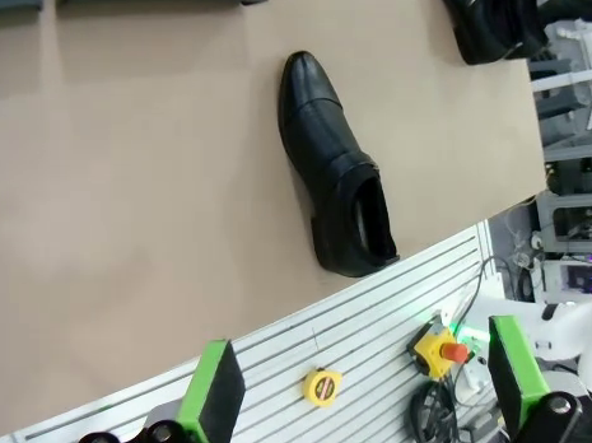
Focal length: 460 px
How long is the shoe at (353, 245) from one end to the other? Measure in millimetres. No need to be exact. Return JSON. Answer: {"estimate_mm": 270}
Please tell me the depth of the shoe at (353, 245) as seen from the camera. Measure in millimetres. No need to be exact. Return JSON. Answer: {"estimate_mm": 499}
